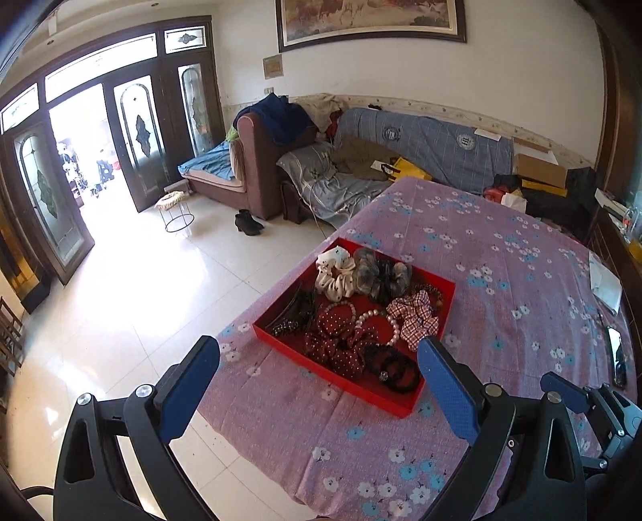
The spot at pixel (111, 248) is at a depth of 7ft.
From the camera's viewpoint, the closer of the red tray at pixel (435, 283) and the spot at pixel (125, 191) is the red tray at pixel (435, 283).
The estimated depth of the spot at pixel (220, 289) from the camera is 5ft.
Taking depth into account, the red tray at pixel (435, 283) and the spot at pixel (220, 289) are 5ft apart.
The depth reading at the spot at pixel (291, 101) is 5ft.
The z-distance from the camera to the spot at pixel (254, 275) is 5ft.
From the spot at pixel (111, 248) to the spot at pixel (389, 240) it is 9ft.
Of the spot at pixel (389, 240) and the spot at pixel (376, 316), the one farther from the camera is the spot at pixel (389, 240).
